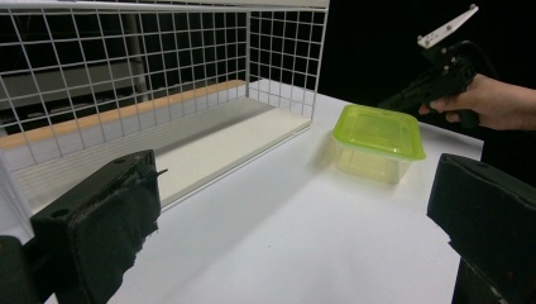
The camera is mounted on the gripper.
Question: Is the container small enough across to fit a 0.25 m opening?
A. No
B. Yes
Answer: B

Question: What's the depth to the container?
A. 0.605 m
B. 0.373 m
Answer: B

